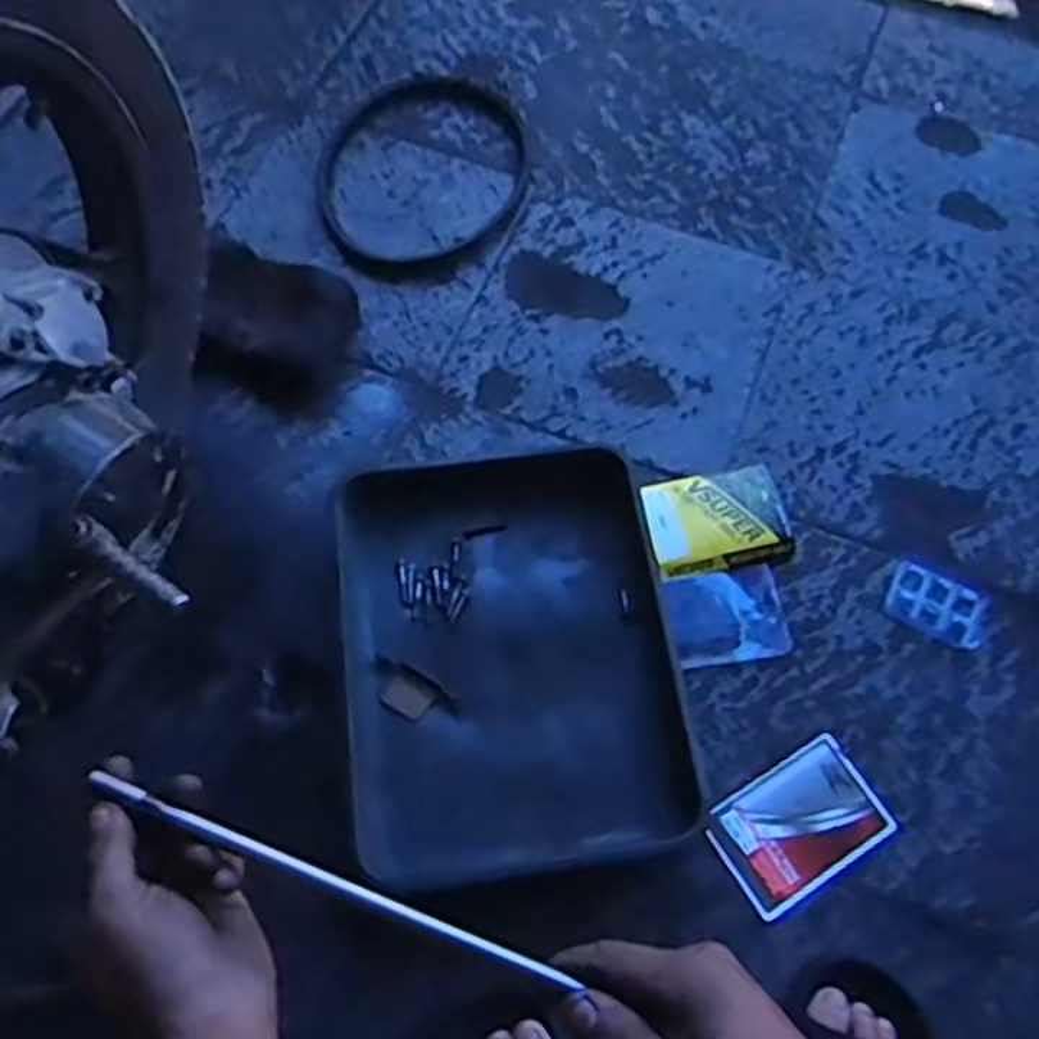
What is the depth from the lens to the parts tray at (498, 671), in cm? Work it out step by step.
Edges: (529, 454), (529, 875)
True size across the line of sight ≈ 35.1 cm
Apparent size = 875 - 454 = 421 px
Focal length ≈ 930 px
Depth = focal length * true size / apparent size = 930 * 35.1 / 421 = 77.5 cm
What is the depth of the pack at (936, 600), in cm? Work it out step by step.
Edges: (889, 584), (986, 628)
True size across the line of sight ≈ 9.3 cm
Apparent size = sqrt((986 - 889)^2 + (628 - 584)^2) = 107 px
Depth = focal length * true size / apparent size = 930 * 9.3 / 107 = 80.8 cm
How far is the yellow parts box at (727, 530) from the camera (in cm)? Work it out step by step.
Edges: (649, 532), (785, 510)
True size across the line of sight ≈ 12.5 cm
Apparent size = sqrt((785 - 649)^2 + (532 - 510)^2) = 138 px
Depth = focal length * true size / apparent size = 930 * 12.5 / 138 = 84.2 cm
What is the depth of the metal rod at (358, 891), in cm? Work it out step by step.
Edges: (87, 779), (580, 991)
True size across the line of sight ≈ 25.3 cm
Apparent size = sqrt((580 - 87)^2 + (991 - 779)^2) = 537 px
Depth = focal length * true size / apparent size = 930 * 25.3 / 537 = 43.8 cm
